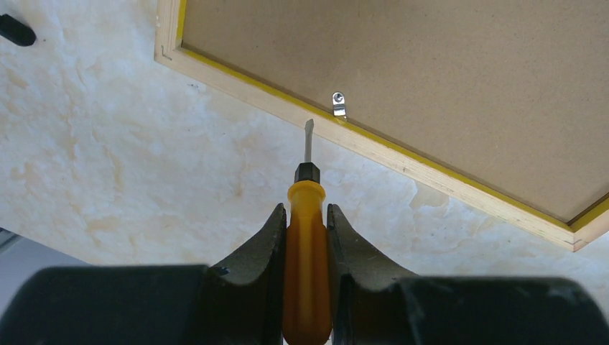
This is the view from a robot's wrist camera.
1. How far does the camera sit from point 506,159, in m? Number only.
0.210
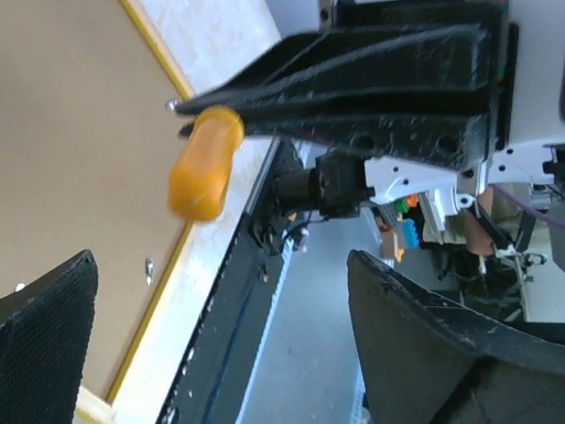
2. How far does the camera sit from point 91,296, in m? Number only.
0.136
